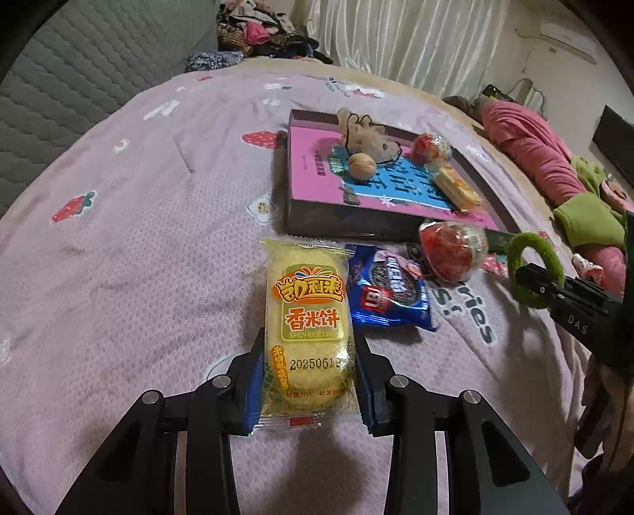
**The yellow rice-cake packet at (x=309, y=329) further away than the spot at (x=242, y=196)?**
nope

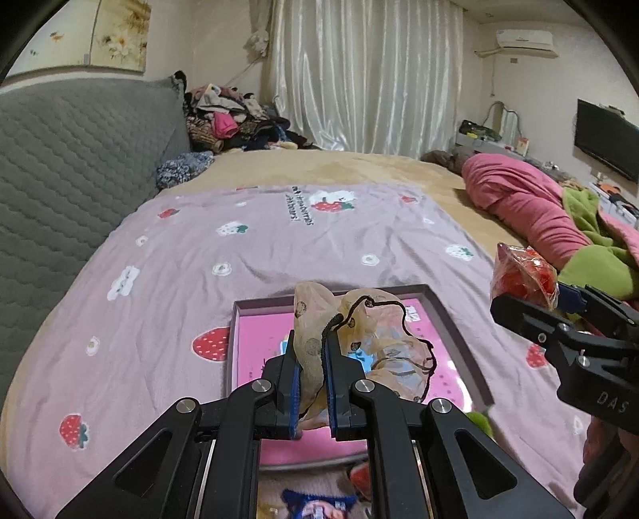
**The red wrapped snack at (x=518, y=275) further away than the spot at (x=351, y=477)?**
nope

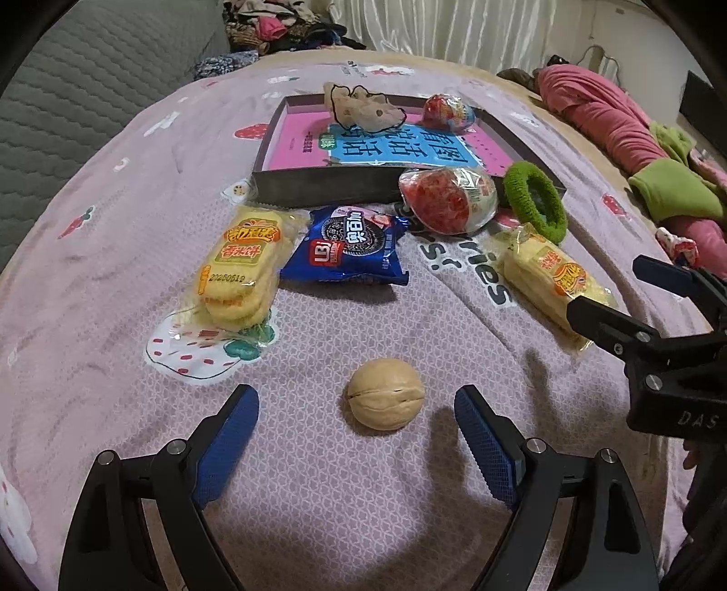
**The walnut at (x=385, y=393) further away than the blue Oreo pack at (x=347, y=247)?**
nope

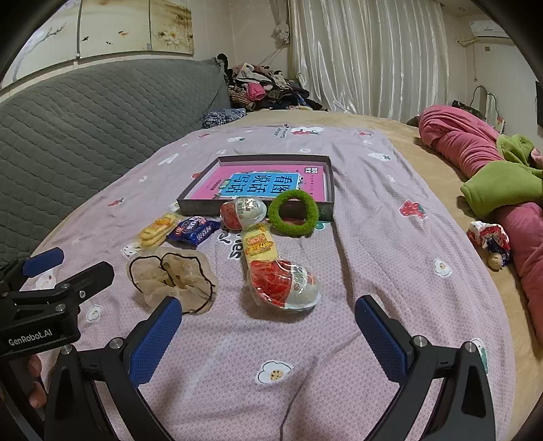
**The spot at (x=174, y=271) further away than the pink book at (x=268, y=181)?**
nope

